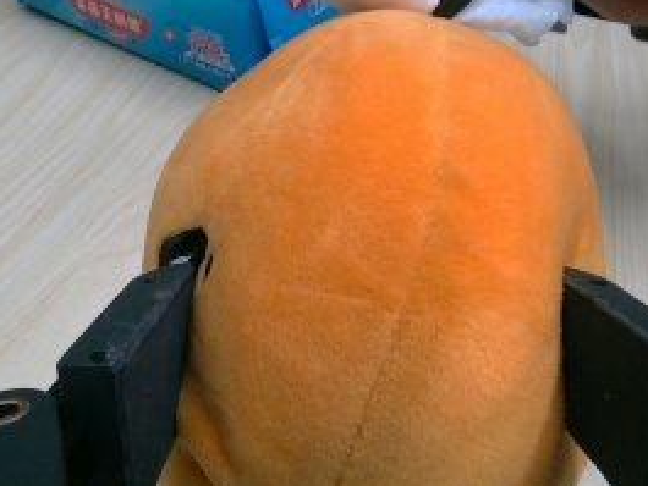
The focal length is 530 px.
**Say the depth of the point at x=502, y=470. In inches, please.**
Roughly 2.7 inches.

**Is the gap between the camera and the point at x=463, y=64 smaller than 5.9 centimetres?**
nope

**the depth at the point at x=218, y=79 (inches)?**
It's roughly 11.0 inches from the lens.

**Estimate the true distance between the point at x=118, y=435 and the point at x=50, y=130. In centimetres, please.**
I get 23.6 centimetres.

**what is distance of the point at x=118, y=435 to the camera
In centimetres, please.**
The point at x=118, y=435 sits about 6.2 centimetres away.

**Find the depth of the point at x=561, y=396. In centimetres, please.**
8.1 centimetres or so.

